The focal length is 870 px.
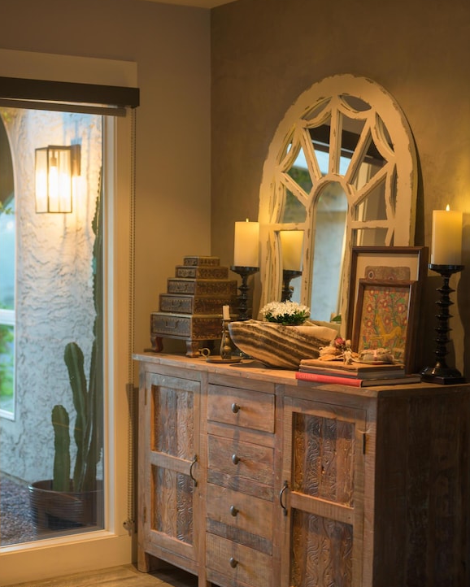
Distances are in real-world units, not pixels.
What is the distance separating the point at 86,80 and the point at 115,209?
23.2 inches

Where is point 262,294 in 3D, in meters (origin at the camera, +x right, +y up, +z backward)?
(0.12, -0.01, -3.86)

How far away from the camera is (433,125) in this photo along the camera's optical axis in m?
3.11

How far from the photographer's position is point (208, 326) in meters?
3.74

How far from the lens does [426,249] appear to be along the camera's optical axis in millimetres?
3053

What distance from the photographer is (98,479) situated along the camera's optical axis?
13.4 ft

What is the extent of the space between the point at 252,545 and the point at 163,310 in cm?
116

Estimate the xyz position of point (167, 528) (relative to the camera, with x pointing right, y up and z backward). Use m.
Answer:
(-0.29, -1.01, -3.74)

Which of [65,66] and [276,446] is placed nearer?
[276,446]

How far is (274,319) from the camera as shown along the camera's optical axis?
3.39 meters

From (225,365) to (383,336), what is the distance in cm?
65

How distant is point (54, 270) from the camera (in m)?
4.09

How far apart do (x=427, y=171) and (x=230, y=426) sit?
1.21m

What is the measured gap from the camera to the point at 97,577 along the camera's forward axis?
12.6ft

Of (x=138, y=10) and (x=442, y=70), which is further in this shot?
(x=138, y=10)

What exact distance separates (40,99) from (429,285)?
6.09ft

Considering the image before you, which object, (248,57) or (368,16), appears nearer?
(368,16)

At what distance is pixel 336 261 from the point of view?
348 cm

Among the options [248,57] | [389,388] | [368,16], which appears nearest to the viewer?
[389,388]

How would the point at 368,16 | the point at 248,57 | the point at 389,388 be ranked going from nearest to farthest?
1. the point at 389,388
2. the point at 368,16
3. the point at 248,57

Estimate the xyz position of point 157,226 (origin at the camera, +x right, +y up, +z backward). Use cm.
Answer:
(-37, 32, -411)

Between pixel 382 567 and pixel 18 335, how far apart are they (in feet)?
6.95

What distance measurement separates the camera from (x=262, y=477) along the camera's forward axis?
3.22 metres
